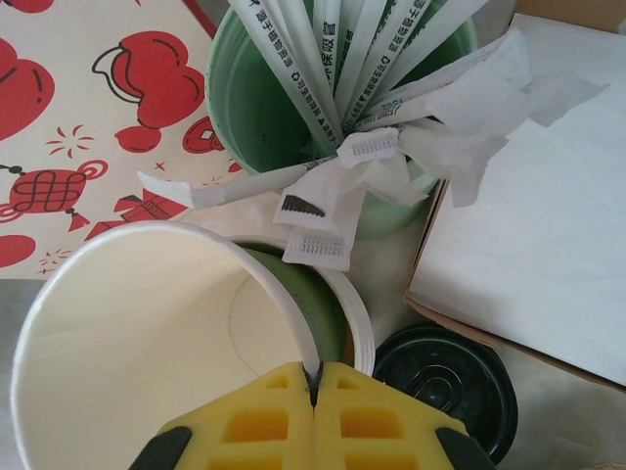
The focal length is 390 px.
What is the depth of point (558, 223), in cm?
24.0
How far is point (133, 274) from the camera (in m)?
0.121
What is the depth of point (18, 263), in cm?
25.0
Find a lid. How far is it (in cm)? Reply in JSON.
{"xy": [455, 374], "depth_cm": 23.8}
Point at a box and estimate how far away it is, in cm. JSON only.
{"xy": [440, 312], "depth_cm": 25.0}
